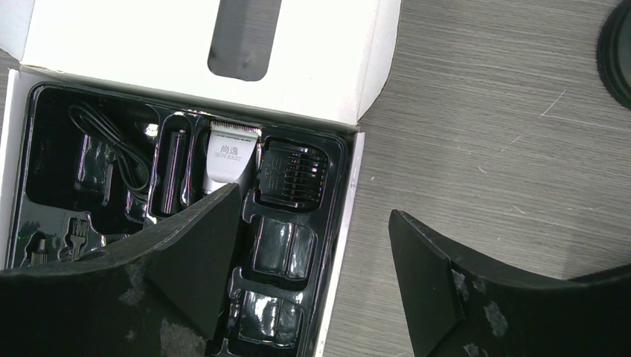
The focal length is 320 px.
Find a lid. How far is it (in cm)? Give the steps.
Pixel: (274, 56)
Opposite edges: (21, 62), (391, 62)
Span in pixels = 391 − 21 = 370 px
Real span ≈ 27.5 cm
Depth = focal length × real span / span in pixels = 320 × 27.5 / 370 = 23.8 cm
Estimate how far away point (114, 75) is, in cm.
23.6
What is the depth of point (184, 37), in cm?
23.4
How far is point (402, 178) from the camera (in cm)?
28.7
